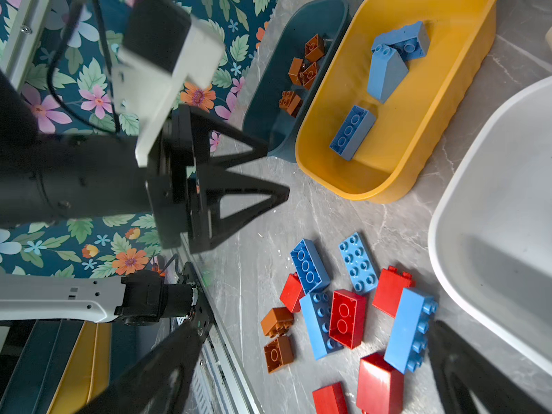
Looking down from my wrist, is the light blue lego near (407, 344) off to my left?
No.
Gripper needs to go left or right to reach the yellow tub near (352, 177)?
Right.
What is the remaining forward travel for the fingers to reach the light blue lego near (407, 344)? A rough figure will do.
7 centimetres.
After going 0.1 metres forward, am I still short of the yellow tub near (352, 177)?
Yes.
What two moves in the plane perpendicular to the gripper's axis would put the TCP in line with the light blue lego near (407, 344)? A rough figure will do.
Right by 9 centimetres; down by 11 centimetres.
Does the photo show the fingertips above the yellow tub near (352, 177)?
No.
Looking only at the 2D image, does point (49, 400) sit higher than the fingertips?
No.
